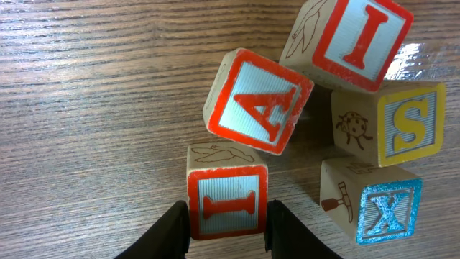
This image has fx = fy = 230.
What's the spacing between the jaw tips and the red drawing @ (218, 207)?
0.9 cm
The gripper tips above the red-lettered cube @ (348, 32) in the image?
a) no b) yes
a)
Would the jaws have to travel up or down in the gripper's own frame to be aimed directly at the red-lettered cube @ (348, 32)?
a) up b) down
a)
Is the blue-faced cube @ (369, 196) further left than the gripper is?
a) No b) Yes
a)
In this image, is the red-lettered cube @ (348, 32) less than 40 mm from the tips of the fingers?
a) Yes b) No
b)
